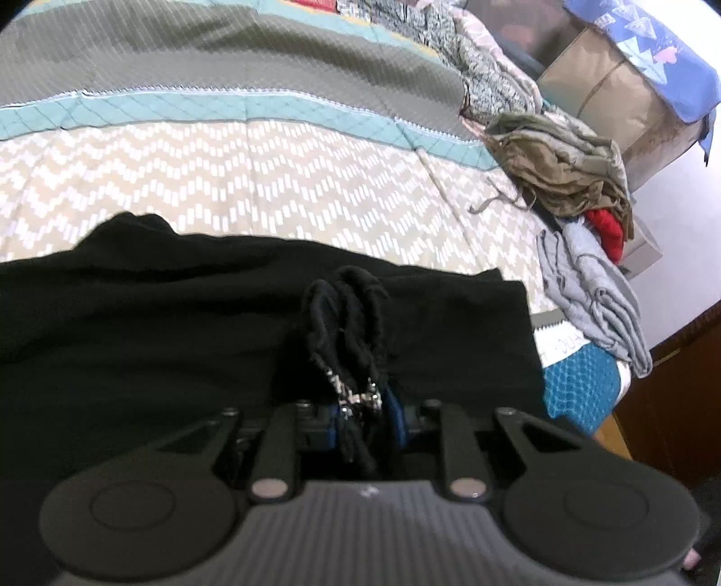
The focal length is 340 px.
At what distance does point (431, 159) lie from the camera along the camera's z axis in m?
0.419

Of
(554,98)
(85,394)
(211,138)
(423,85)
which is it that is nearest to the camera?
(85,394)

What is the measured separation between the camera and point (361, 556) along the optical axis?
0.143ft

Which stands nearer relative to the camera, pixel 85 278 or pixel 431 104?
pixel 85 278

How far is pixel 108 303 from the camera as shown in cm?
13.8

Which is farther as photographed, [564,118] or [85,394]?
[564,118]

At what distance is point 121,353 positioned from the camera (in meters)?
0.138

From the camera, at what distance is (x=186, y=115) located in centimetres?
27.0

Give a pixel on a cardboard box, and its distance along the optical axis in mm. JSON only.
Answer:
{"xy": [603, 90], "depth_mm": 521}

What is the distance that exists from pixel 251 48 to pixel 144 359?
1.583ft

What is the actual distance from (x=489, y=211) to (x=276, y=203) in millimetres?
282

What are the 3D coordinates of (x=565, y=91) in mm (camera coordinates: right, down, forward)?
(491, -548, 602)

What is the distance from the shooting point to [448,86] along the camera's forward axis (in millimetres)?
558

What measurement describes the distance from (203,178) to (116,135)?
120 millimetres

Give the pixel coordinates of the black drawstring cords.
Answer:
[347, 316]

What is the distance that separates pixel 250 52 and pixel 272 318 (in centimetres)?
45.5

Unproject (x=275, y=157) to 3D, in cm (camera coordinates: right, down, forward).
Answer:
(-8.8, -14.2, 28.2)

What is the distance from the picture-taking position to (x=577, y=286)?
0.371 metres

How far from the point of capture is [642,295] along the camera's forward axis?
1204 millimetres
